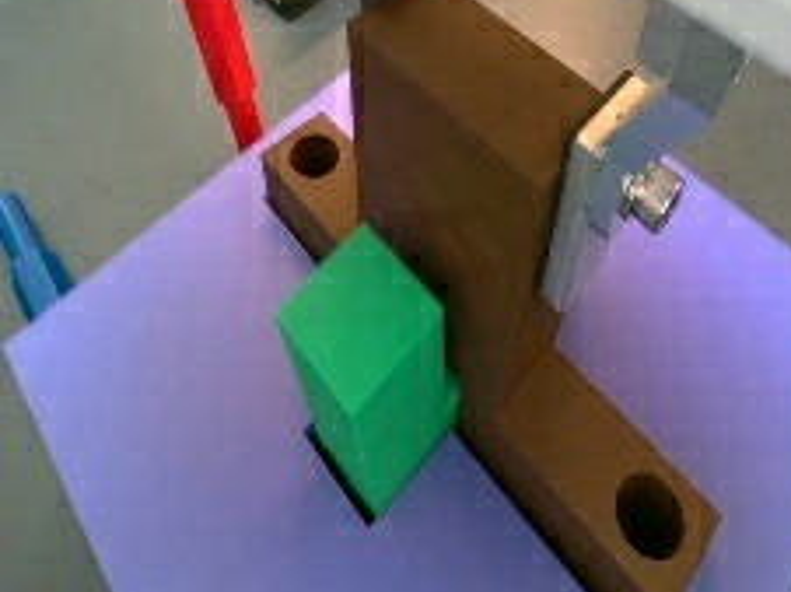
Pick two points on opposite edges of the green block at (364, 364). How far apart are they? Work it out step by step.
True size ≈ 6.0 cm
Edges: (294, 294), (440, 440)
Apparent size = sqrt((440 - 294)^2 + (440 - 294)^2) = 206 px
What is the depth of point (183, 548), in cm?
16.2
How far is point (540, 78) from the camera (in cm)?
13.5
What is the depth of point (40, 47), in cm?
36.0
